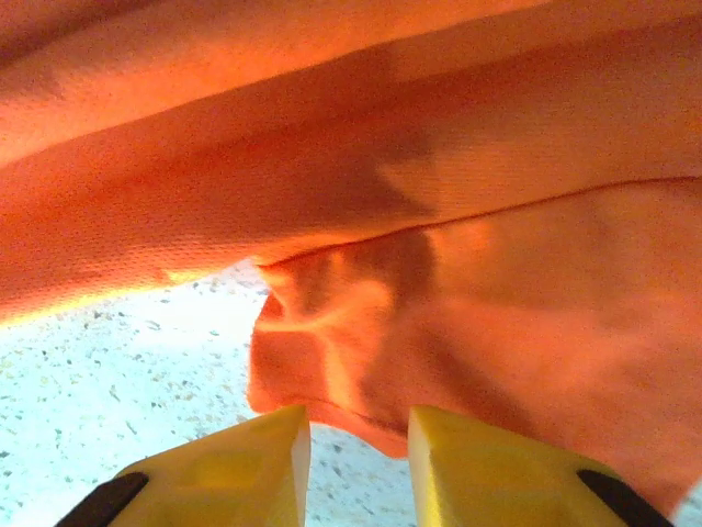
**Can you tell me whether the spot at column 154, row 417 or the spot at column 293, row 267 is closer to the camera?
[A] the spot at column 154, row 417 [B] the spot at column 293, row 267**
[B]

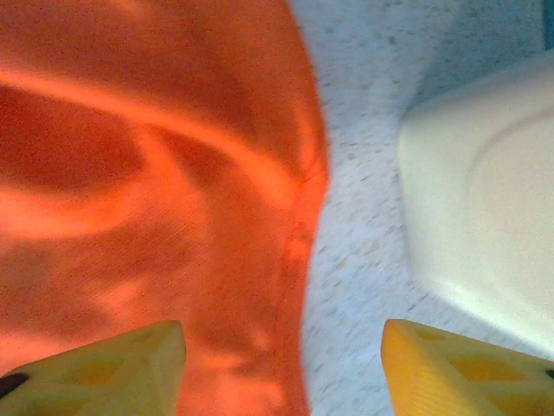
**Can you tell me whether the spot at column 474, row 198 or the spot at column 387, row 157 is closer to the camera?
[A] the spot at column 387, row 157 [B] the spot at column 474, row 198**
[B]

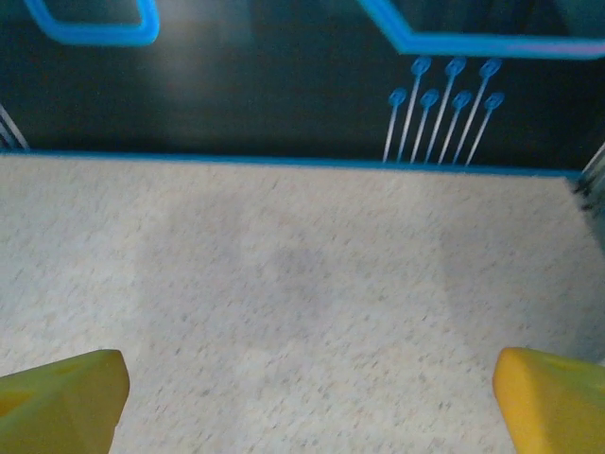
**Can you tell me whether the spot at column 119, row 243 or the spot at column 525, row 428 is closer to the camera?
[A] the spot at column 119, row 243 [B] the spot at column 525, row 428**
[B]

